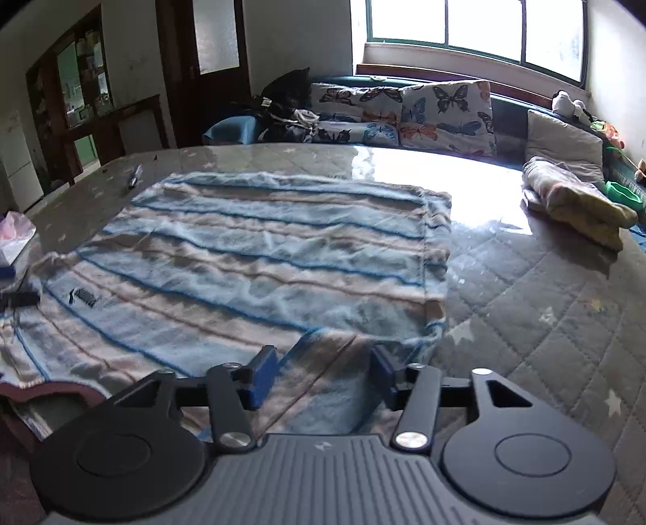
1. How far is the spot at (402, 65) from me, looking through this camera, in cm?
199.1 centimeters
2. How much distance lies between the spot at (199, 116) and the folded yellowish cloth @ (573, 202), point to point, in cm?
293.3 centimeters
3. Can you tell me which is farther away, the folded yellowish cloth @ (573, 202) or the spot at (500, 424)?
The folded yellowish cloth @ (573, 202)
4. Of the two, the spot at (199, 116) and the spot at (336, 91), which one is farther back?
The spot at (199, 116)
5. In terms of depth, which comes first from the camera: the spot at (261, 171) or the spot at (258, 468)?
The spot at (258, 468)
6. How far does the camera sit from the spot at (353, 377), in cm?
16.2 centimeters
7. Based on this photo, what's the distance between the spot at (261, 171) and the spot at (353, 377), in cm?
33.5 centimeters
